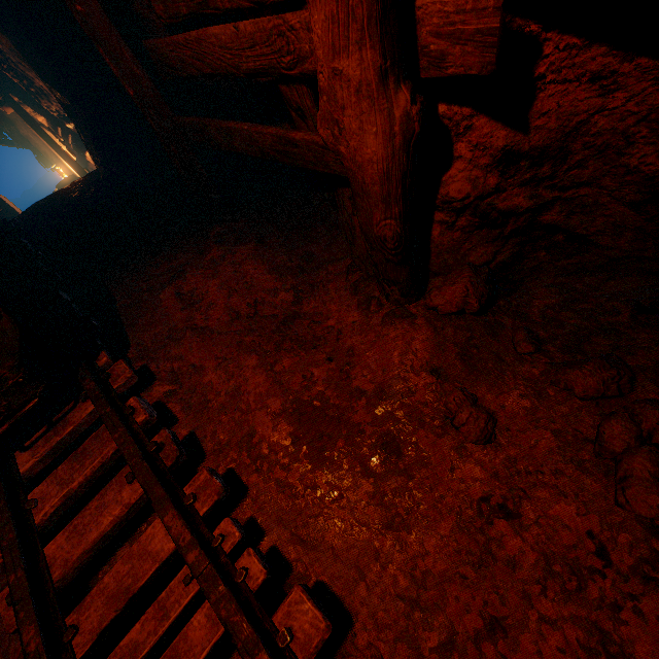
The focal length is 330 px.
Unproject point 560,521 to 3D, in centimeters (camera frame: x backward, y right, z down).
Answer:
(-140, 98, 81)

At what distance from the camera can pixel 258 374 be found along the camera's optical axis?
234cm

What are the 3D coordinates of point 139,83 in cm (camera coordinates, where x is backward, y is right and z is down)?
(-273, -158, -204)

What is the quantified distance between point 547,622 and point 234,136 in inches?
128

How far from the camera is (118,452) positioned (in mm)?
2068

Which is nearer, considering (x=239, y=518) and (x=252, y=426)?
(x=239, y=518)

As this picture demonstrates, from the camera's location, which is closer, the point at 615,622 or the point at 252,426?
the point at 615,622

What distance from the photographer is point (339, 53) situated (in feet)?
3.72

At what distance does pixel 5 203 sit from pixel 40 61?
430 cm

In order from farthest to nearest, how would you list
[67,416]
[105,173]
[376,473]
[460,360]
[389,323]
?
[105,173] → [67,416] → [389,323] → [460,360] → [376,473]

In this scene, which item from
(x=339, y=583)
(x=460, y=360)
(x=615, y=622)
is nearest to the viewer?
(x=615, y=622)

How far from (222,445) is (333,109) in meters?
1.96

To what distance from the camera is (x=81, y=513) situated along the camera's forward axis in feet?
6.02

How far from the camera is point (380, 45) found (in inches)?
43.3

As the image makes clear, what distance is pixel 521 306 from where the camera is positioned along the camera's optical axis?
203 centimetres

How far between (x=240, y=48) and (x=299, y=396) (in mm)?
2011

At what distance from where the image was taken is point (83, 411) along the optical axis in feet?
7.43

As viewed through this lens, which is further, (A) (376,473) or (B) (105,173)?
(B) (105,173)

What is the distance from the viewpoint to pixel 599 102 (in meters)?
1.34

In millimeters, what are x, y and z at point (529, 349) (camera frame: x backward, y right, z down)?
(-1793, 1090, 109)

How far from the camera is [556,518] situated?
4.62ft

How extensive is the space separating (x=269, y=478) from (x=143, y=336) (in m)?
1.88

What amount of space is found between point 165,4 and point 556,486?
335 centimetres
